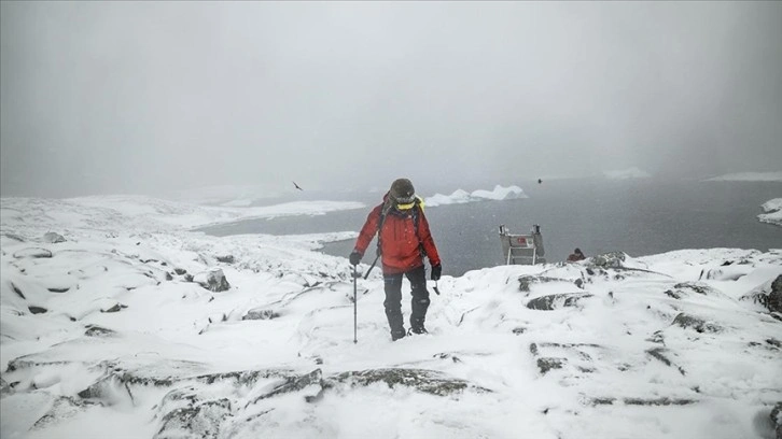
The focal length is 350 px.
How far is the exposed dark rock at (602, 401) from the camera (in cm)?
293.8
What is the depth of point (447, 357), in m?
4.117
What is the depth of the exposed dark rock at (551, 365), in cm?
364.4
